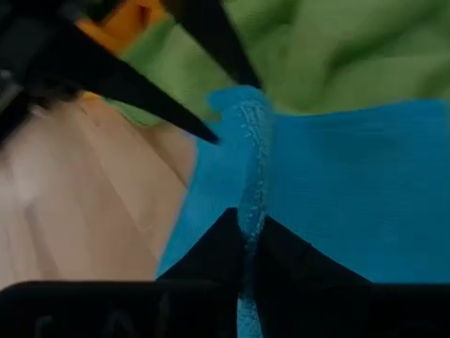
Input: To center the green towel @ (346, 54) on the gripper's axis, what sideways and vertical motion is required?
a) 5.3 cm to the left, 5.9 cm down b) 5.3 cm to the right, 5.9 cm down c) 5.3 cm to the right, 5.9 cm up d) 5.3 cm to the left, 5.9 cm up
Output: c
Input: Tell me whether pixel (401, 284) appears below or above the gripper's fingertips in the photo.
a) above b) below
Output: b
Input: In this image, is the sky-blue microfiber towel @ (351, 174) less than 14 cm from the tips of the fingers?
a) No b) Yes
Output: b
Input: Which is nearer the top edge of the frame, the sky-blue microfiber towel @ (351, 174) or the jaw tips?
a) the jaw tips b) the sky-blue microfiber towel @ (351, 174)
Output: b
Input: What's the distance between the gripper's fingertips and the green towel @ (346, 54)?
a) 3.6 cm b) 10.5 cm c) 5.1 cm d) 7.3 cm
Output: b
